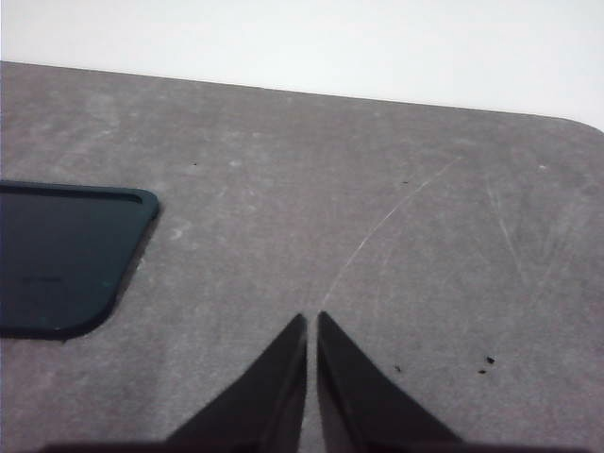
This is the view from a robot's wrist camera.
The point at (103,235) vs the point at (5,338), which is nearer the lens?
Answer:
The point at (5,338)
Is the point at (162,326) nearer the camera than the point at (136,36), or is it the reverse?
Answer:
The point at (162,326)
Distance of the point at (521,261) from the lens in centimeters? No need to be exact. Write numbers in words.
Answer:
Thirty-six centimetres
